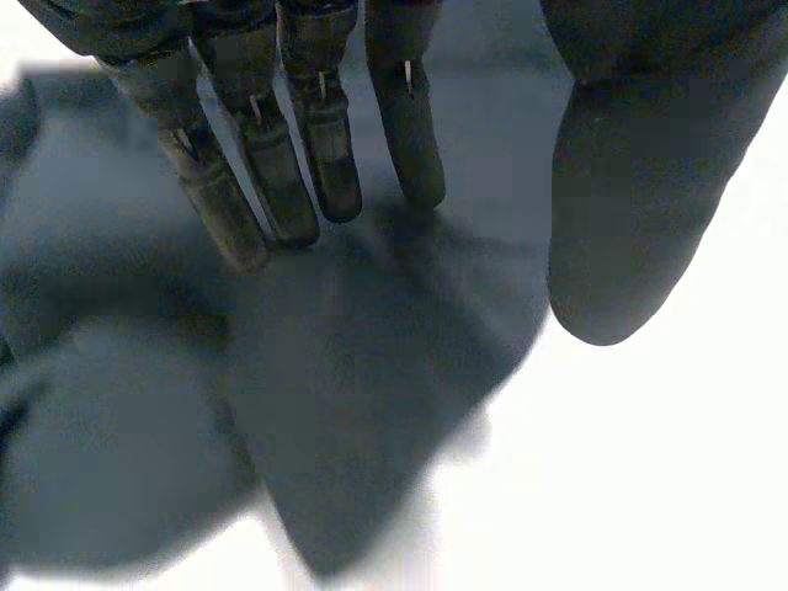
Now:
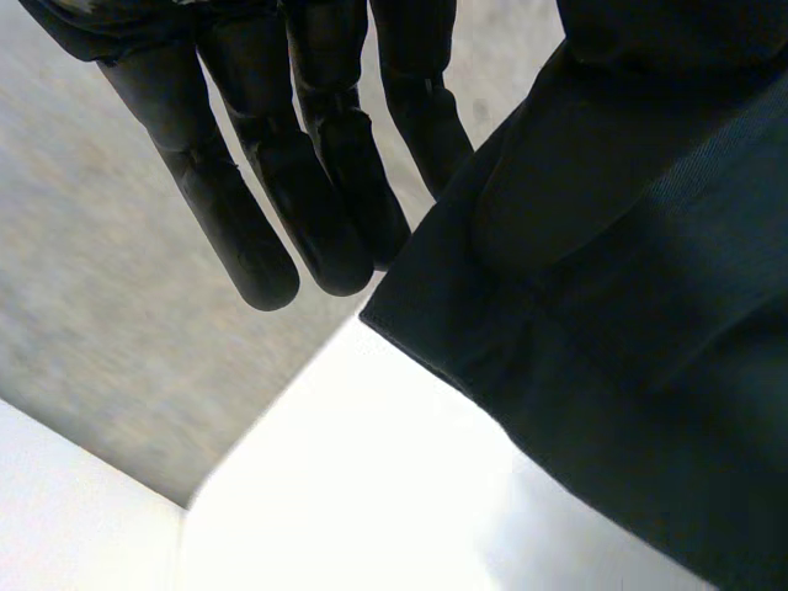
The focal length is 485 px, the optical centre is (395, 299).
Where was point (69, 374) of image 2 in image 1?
out of view
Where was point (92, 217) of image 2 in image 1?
out of view
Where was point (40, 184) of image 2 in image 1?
out of view
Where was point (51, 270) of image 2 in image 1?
out of view
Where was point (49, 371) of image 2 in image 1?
out of view
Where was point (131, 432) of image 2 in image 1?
out of view
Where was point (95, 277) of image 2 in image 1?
out of view
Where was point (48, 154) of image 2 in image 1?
out of view
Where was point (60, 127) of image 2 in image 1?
out of view
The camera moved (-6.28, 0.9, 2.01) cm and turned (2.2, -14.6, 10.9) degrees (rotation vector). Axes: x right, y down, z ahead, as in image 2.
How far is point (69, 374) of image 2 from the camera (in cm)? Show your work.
Match in image 1: out of view, so can't triangulate
Estimated depth ≈ 69.7 cm
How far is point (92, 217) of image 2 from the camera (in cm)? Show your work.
Match in image 1: out of view, so can't triangulate
Estimated depth ≈ 65.1 cm
